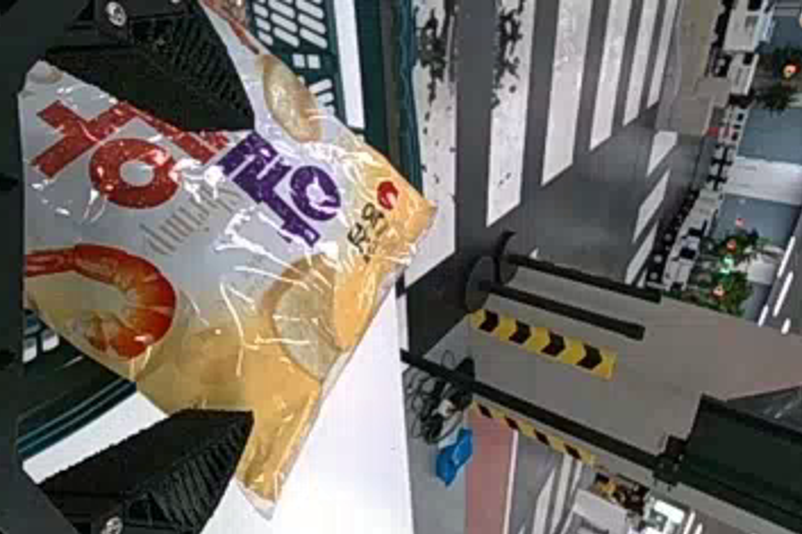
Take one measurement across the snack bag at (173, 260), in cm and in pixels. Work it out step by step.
True span ≈ 14.7 cm
Endpoints: (92, 355), (314, 100)
Span in the image = √((314 − 92)² + (355 − 100)²) = 338 px
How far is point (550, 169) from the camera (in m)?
3.23
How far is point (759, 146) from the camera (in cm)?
1200.5
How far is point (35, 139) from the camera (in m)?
0.16
